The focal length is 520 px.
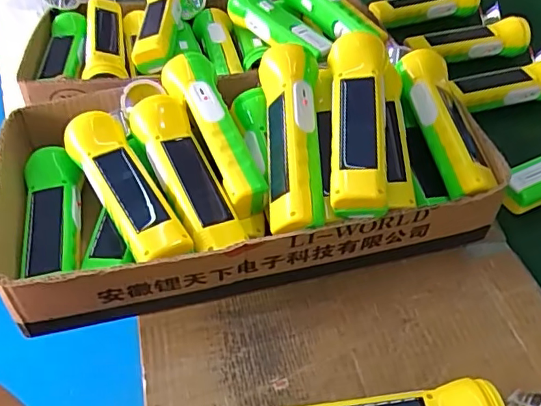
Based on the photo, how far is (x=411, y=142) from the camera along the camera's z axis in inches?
20.90

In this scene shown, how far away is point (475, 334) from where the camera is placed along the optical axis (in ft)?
1.369

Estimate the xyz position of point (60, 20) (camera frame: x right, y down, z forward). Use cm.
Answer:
(-27.1, -23.6, 66.3)

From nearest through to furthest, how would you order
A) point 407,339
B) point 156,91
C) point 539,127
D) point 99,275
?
1. point 99,275
2. point 407,339
3. point 156,91
4. point 539,127

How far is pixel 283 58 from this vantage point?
1.454ft

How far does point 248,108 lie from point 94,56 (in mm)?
226

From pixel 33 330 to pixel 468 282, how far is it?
35.9cm

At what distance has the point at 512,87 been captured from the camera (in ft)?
2.018

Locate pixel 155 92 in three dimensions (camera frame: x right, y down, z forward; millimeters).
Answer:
(-105, -101, 469)

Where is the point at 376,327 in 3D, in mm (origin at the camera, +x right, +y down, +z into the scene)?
(86, 101, 418)

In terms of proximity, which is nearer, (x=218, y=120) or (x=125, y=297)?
(x=125, y=297)

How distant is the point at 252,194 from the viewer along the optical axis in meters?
0.423

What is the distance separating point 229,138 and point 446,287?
0.226 metres

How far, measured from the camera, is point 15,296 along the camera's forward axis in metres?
0.358

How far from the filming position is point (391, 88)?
1.546 ft

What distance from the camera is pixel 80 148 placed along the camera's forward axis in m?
0.440

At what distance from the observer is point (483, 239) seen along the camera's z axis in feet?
1.572

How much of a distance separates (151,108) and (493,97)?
408 mm

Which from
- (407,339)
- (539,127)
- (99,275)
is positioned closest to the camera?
(99,275)

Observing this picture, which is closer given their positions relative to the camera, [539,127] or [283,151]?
[283,151]

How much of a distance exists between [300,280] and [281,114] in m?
0.143

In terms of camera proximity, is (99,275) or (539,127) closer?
(99,275)

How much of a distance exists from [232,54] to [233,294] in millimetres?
323
